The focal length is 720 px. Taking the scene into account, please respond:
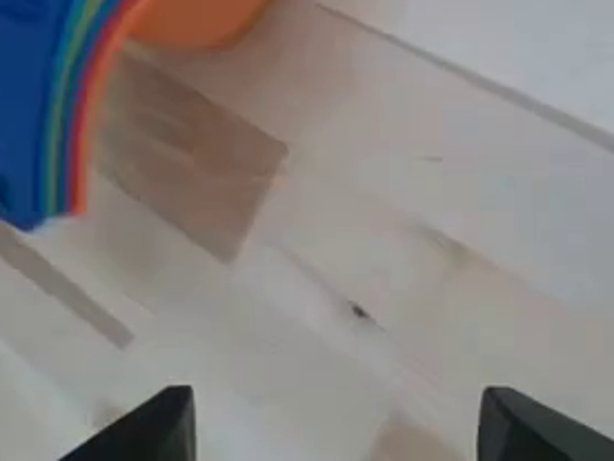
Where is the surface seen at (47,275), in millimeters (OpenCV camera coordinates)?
(-108, 19, 295)

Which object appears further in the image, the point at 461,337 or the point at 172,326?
the point at 172,326

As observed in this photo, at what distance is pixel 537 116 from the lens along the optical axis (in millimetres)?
202

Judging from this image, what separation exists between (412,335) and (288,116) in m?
0.082

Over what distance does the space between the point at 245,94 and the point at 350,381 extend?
10.2 centimetres

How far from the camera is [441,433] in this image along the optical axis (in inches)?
8.22

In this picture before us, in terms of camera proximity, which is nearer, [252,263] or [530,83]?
[530,83]

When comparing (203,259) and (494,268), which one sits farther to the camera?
(203,259)

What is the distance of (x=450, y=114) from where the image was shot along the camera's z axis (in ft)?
0.704

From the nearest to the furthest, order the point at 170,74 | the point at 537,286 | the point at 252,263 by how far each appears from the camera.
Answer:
the point at 537,286, the point at 252,263, the point at 170,74

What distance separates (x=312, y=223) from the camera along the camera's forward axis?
23.5 centimetres

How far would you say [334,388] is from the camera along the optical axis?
22.7 centimetres

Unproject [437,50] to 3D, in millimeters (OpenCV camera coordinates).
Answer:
(37, -52, 218)

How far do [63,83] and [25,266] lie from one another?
0.396 feet

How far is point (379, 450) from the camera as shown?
218mm

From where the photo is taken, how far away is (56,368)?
29.0 centimetres

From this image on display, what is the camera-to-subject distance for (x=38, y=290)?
297mm

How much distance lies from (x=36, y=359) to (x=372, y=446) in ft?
0.510

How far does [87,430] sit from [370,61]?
17.7cm

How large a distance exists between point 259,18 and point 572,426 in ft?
0.629

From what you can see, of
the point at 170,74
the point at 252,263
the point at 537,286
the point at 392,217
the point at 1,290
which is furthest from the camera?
the point at 1,290

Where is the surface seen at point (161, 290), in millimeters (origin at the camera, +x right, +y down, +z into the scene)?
(-54, 23, 264)

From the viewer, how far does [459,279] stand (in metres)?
0.210
